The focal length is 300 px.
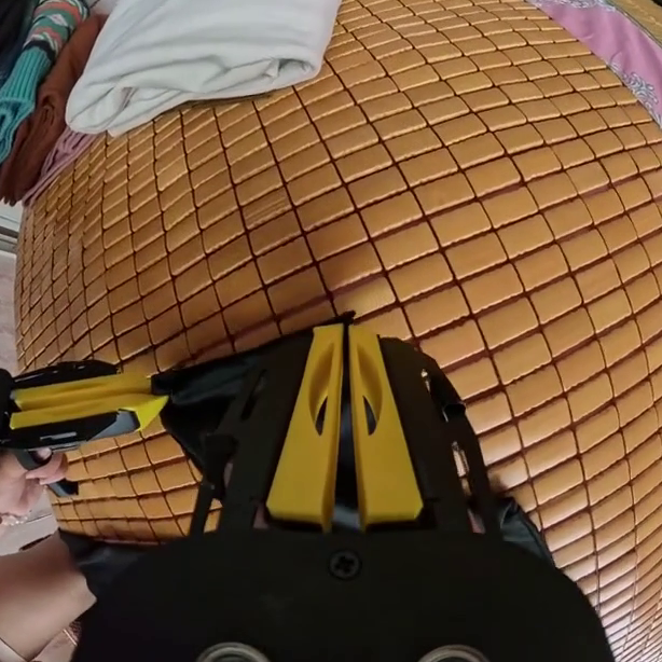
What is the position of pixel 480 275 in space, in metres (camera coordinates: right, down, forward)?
(0.095, -0.035, 0.177)

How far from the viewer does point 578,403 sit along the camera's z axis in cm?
15.5

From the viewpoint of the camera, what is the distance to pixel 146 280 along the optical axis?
0.242m

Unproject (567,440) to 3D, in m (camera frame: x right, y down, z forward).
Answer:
(0.155, 0.073, 0.154)

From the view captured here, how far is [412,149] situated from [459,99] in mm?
69

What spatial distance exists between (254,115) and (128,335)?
0.746ft

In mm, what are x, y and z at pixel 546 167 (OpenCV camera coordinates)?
(157, -121, 169)

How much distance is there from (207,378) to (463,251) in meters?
0.197

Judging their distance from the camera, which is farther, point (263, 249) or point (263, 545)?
point (263, 249)

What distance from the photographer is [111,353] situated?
9.67 inches

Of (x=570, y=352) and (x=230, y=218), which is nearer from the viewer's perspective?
(x=570, y=352)

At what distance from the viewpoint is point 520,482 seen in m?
0.160

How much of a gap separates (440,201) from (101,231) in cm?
33.4

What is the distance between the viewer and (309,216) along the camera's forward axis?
0.679 feet

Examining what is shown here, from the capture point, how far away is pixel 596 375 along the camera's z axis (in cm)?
15.3

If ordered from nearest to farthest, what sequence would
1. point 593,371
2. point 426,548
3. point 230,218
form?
point 426,548 < point 593,371 < point 230,218

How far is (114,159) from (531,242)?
43.4cm

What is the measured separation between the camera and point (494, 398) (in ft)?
0.555

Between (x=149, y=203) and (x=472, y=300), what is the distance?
297mm

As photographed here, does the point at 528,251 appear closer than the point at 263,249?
Yes

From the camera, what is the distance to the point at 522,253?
0.171 metres

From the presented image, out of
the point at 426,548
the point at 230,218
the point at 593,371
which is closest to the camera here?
the point at 426,548

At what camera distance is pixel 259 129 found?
0.226m
